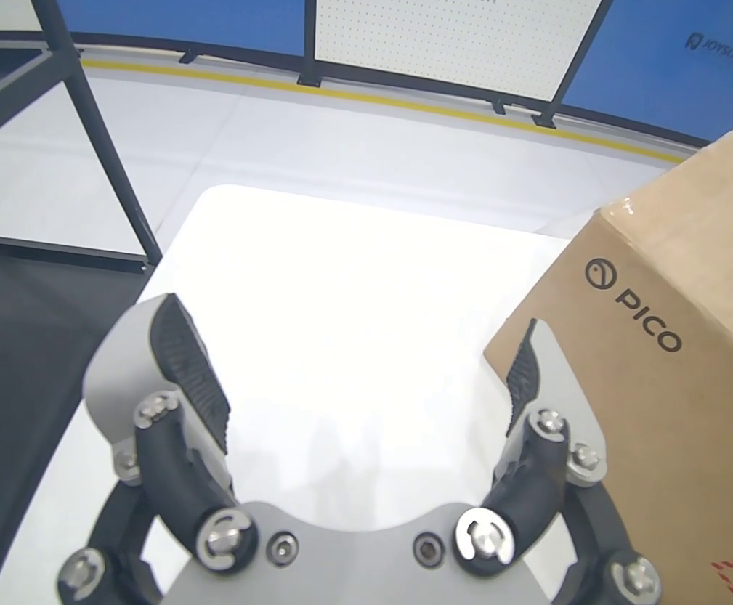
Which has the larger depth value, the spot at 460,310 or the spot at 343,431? the spot at 460,310
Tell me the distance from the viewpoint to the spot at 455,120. 2037 mm
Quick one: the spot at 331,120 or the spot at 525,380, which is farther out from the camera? the spot at 331,120
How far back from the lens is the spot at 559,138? 2101 mm
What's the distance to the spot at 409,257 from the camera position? 380 mm
